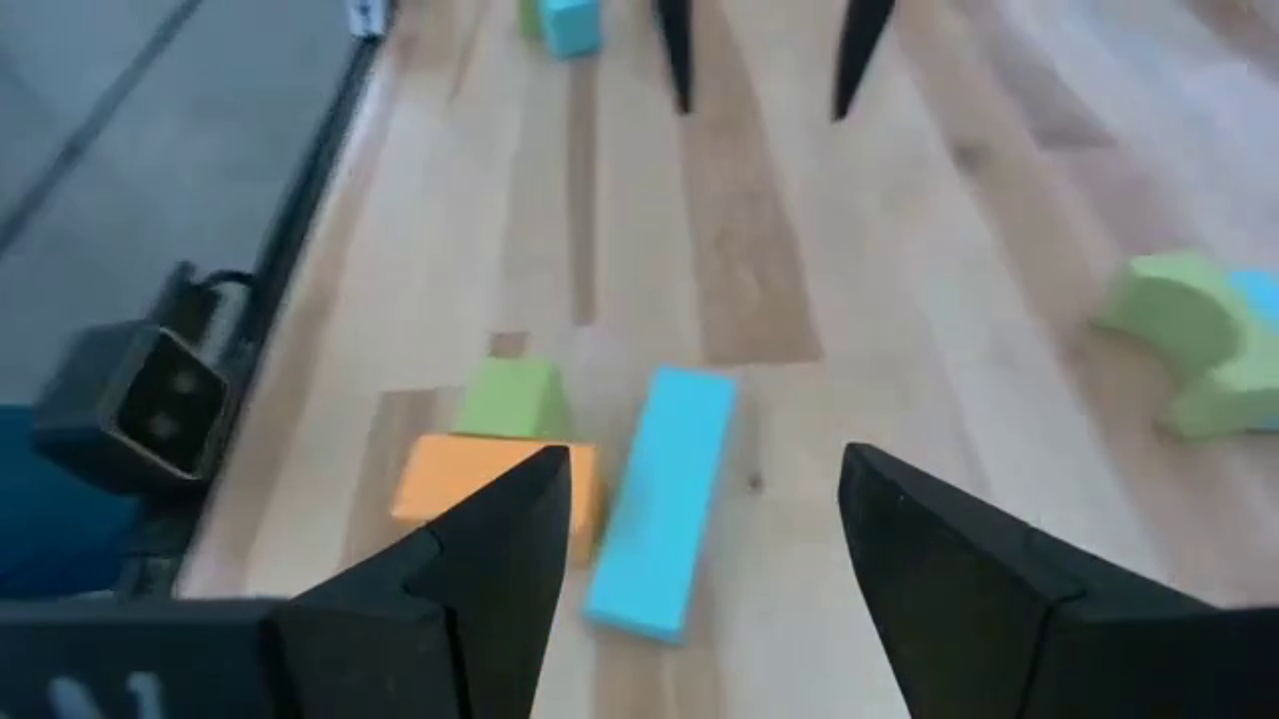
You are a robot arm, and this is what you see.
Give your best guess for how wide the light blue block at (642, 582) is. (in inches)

about 1.2 inches

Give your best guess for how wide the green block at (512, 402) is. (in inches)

about 1.3 inches

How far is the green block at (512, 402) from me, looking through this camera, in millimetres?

about 219 millimetres

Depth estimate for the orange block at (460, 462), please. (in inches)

about 8.1 inches

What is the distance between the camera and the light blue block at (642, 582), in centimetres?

about 19.5 centimetres

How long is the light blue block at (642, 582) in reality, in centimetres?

about 9.0 centimetres

